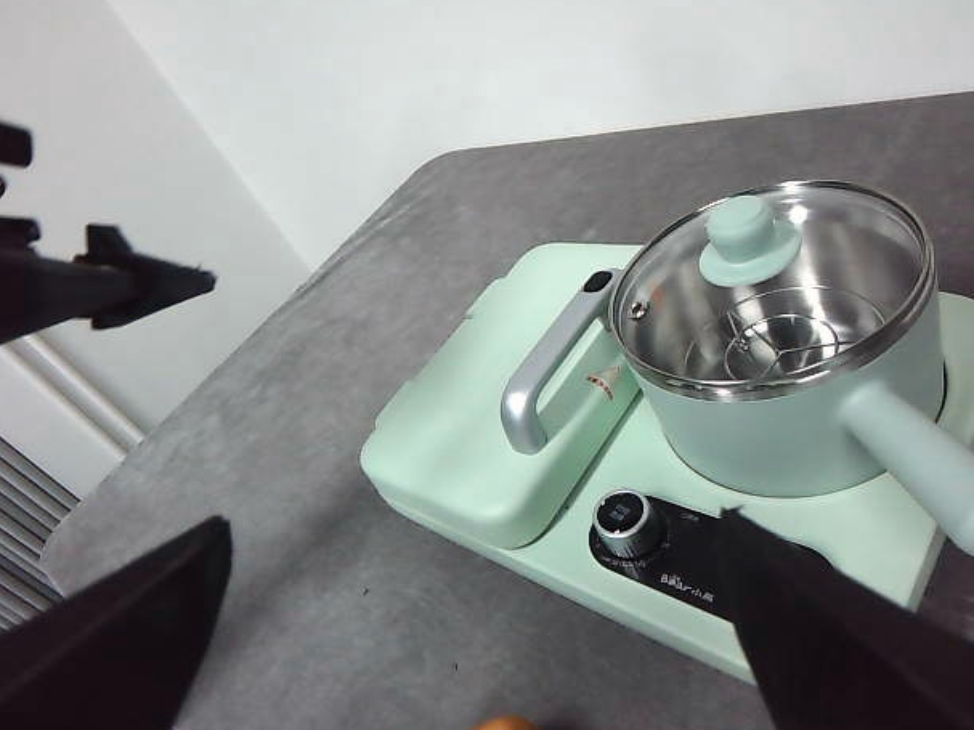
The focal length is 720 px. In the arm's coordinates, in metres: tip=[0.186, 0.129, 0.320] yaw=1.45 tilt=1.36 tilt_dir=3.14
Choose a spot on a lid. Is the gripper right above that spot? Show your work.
Lid: pixel (787, 284)
Going straight down, the gripper lands: below the image
Gap right in the image: about 0.101 m
Gap up in the image: about 0.236 m
Image right, in the arm's axes = (cos(yaw), sin(yaw)) = (cos(1.45), sin(1.45)) = (0.121, 0.993)
Image up, in the arm's axes = (-sin(yaw), cos(yaw)) = (-0.993, 0.121)
Move = gap right * image right + gap up * image up = 0.101 * (0.121, 0.993) + 0.236 * (-0.993, 0.121) = (-0.222, 0.129) m
Goal = tip + move = (0.186, 0.129) + (-0.222, 0.129) = (-0.036, 0.258) m
Length of the move = sqrt((-0.222)^2 + 0.129^2) = 0.257 m
Lined up (within 0.02 m)? 0.257 >= 0.02, so no
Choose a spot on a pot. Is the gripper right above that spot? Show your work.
Pot: pixel (772, 321)
Going straight down, the gripper lands: below the image
Gap right in the image: about 0.087 m
Gap up in the image: about 0.227 m
Image right, in the arm's axes = (cos(yaw), sin(yaw)) = (cos(1.45), sin(1.45)) = (0.121, 0.993)
Image up, in the arm's axes = (-sin(yaw), cos(yaw)) = (-0.993, 0.121)
Move = gap right * image right + gap up * image up = 0.087 * (0.121, 0.993) + 0.227 * (-0.993, 0.121) = (-0.215, 0.114) m
Goal = tip + move = (0.186, 0.129) + (-0.215, 0.114) = (-0.029, 0.243) m
Length of the move = sqrt((-0.215)^2 + 0.114^2) = 0.243 m
Lined up (within 0.02 m)? 0.243 >= 0.02, so no
